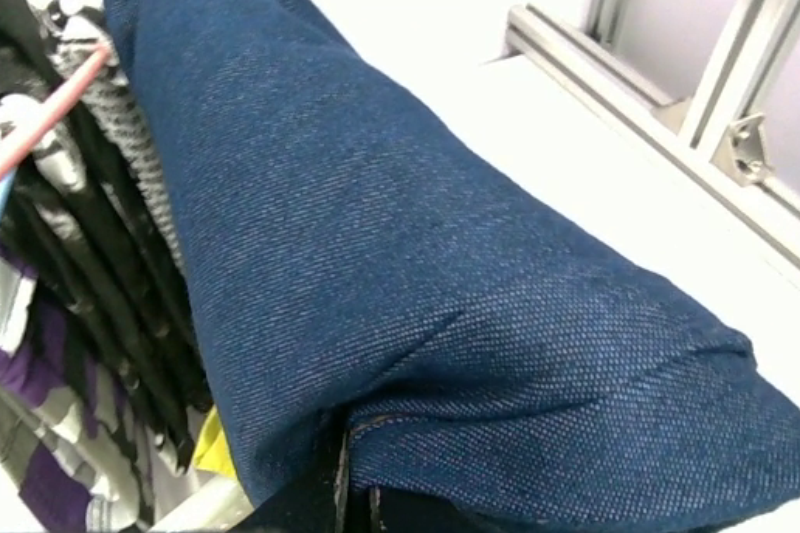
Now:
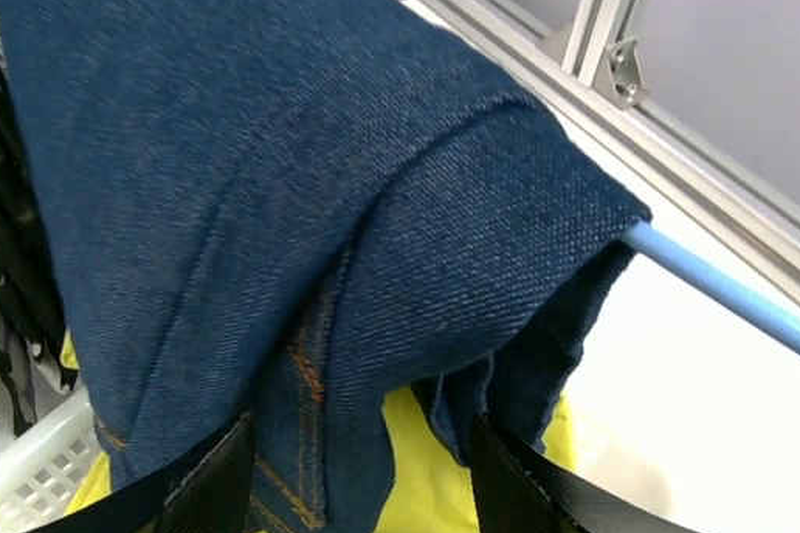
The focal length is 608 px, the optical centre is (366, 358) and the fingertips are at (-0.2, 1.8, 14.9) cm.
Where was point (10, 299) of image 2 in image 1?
[140, 398]
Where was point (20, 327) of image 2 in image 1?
[145, 419]
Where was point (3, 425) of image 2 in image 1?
[123, 501]
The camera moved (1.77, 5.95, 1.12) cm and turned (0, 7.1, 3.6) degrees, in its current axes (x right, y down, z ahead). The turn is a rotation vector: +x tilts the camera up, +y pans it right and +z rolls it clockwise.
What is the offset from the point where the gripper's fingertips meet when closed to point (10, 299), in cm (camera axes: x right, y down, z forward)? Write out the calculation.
Same point in image 1: (140, 398)
Lens distortion: small
With the camera's turn undone = (140, 398) rotated by (0, -7.1, -3.6) degrees = (53, 418)
Disparity in y = 418 − 299 = 119 px
Pixels from centre = 418 − 358 = 60 px
Depth = (focal length × move down − pixels from centre × move ahead) ÷ disparity = (608 × 5.95 − 60 × 1.12) ÷ 119 = (3617.6 − 67.2) ÷ 119 = 3550.4 ÷ 119 = 29.8 cm
Right of the camera ≈ -17.7 cm
Down from the camera ≈ -2.9 cm
From the fingertips = (right, down, depth) − fingertips = (-17.7, -2.9, 29.8) − (-0.2, 1.8, 14.9) = (-17.5, -4.7, 14.9) cm
Would closing now pinch that exact spot? no
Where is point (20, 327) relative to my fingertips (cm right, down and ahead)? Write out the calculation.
Same point in image 1: (145, 419)
Lens distortion: small
With the camera's turn undone = (145, 419) rotated by (0, -7.1, -3.6) degrees = (60, 439)
Disparity in y = 439 − 327 = 112 px
Pixels from centre = 439 − 358 = 81 px
Depth = (focal length × move down − pixels from centre × move ahead) ÷ disparity = (608 × 5.95 − 81 × 1.12) ÷ 112 = (3617.6 − 90.72) ÷ 112 = 3526.88 ÷ 112 = 31.5 cm
Right of the camera ≈ -18.1 cm
Down from the camera ≈ -1.6 cm
From the fingertips = (right, down, depth) − fingertips = (-18.1, -1.6, 31.5) − (-0.2, 1.8, 14.9) = (-17.9, -3.4, 16.6) cm
Would closing now pinch that exact spot? no
